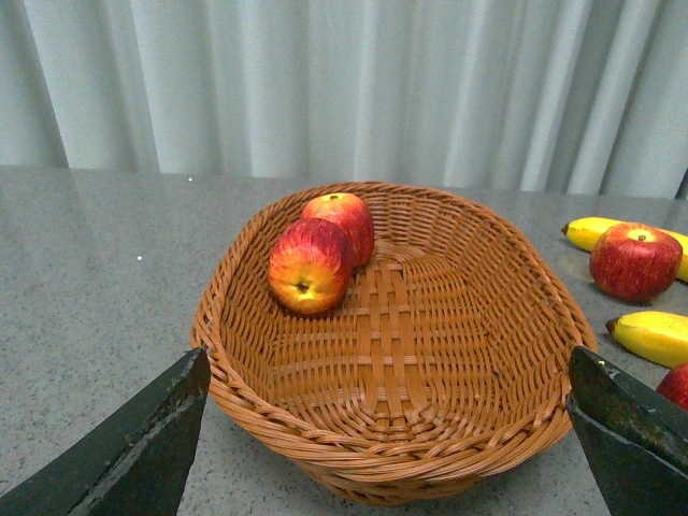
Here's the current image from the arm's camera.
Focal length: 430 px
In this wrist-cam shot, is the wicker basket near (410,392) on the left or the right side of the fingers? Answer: right
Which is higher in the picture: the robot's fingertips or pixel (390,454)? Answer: the robot's fingertips
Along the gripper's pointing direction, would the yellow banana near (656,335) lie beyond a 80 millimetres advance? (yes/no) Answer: yes
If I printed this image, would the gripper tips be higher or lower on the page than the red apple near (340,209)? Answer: lower
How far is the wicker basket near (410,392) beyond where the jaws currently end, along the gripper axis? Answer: 11.8 centimetres
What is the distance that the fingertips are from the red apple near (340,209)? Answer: 27.9 centimetres
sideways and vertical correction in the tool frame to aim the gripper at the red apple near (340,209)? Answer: 1.1 centimetres left, then 7.5 centimetres down
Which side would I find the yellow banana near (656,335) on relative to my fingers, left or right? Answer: right
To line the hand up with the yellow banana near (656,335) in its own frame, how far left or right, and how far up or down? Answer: 22.6 centimetres right, then 13.6 centimetres down
